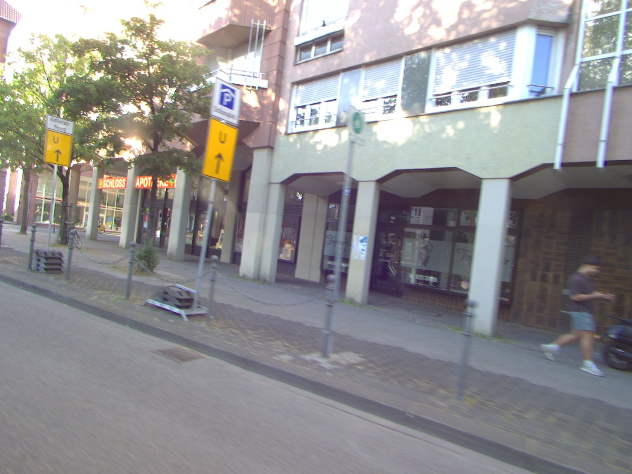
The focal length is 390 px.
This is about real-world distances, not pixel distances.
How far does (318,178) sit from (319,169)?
3.51 feet

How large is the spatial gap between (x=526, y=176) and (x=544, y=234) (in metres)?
2.31

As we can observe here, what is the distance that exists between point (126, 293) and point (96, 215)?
1752 centimetres

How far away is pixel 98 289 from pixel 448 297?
9.02 m

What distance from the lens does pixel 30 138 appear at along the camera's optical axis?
15879 millimetres

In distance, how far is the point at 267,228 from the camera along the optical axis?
12.6 meters

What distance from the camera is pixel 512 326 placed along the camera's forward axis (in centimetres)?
964

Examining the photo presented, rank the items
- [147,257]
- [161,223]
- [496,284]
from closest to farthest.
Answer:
[496,284] < [147,257] < [161,223]

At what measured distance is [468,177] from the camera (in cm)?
960

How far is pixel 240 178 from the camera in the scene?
1786cm

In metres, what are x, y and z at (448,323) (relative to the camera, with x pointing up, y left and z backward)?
(-1.90, -3.01, -8.91)

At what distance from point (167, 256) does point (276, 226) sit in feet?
22.6

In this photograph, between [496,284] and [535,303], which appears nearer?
[496,284]

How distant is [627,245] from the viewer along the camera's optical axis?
8627mm

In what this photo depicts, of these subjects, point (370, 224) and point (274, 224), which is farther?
point (274, 224)

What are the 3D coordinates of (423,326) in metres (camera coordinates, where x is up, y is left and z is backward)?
(-1.82, -2.27, -8.31)

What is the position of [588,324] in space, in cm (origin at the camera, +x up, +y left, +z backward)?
(-130, -420, -613)

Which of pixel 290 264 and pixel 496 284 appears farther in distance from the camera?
pixel 290 264

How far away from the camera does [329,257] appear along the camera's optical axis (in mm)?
14464

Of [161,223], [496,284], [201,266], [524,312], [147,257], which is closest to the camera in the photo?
[496,284]

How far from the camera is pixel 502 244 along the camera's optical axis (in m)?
7.95

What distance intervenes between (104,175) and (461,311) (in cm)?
2317

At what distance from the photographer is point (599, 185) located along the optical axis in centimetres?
872
